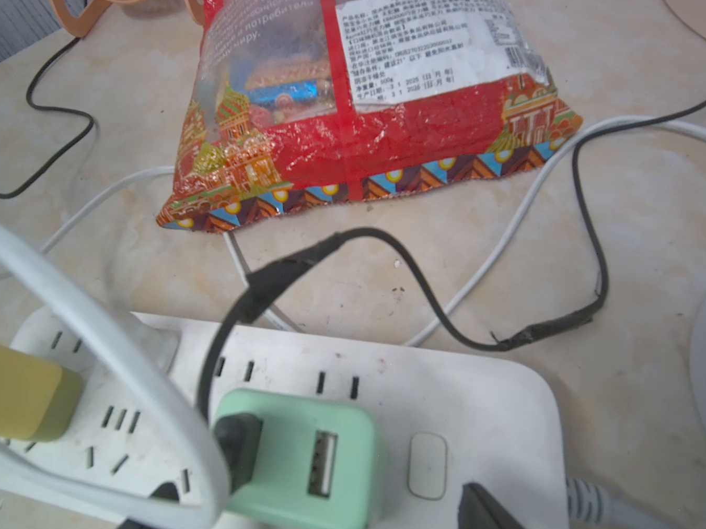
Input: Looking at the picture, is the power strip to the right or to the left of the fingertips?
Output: Right
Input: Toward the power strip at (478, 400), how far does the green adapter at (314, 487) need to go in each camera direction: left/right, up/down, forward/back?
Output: Right: 5.3 cm / up: 0.5 cm / forward: 3.9 cm
